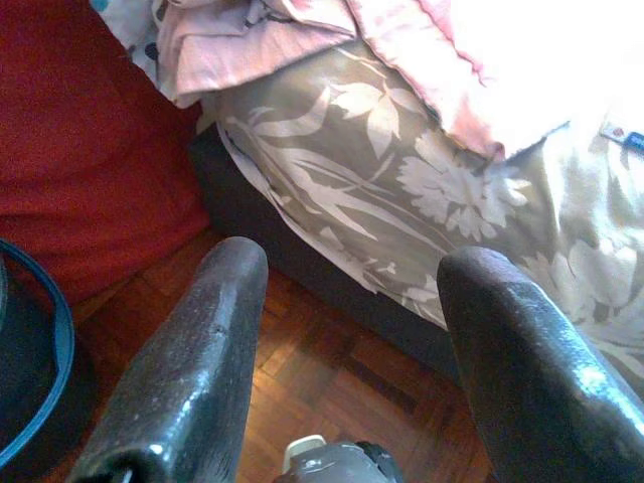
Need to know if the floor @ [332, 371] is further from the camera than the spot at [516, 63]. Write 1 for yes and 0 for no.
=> 1
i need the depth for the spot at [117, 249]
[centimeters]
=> It's about 62.0 cm away.
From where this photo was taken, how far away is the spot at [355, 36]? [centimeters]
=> 33.9 cm or so.
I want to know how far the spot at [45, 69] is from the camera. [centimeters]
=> The spot at [45, 69] sits about 42.4 cm away.
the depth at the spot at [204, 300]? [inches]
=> I'd say 2.7 in.
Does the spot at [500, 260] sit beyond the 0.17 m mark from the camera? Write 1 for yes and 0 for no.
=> 0
